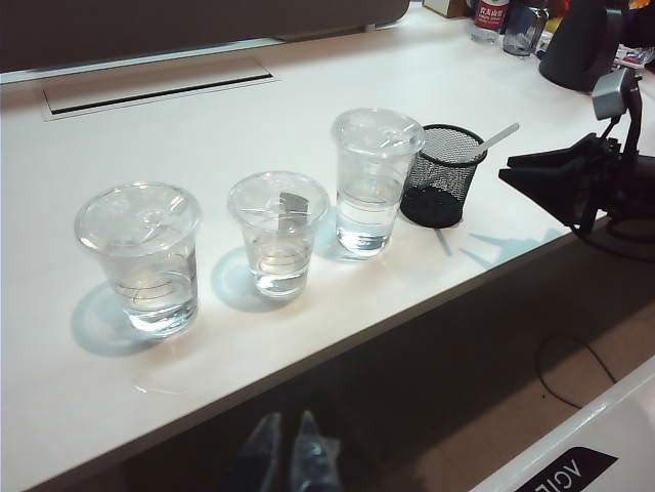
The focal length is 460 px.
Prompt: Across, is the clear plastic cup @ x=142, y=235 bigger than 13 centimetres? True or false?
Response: false

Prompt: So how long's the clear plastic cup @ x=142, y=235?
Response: 13.6 centimetres

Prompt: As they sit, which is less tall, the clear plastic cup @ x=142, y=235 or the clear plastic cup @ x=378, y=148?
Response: the clear plastic cup @ x=142, y=235

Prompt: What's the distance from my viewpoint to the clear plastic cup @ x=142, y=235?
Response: 36.8 centimetres

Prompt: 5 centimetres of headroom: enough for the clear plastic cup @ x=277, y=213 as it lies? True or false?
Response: false

